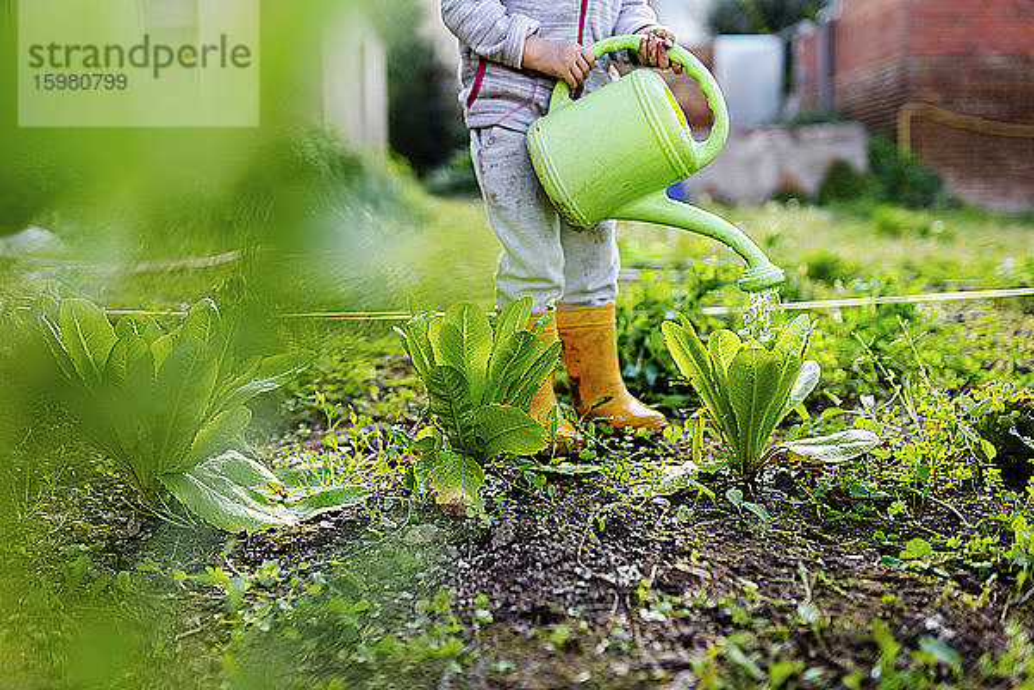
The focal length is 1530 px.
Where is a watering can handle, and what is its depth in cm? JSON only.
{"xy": [691, 69], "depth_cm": 236.2}
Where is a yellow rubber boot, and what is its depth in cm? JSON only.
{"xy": [548, 401], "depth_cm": 247.5}
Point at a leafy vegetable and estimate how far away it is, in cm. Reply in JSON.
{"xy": [169, 404], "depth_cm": 200.9}
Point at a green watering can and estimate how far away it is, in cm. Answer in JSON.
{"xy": [636, 156], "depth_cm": 235.8}
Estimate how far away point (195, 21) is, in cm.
107.3
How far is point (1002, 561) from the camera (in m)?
1.986
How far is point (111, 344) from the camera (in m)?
2.043
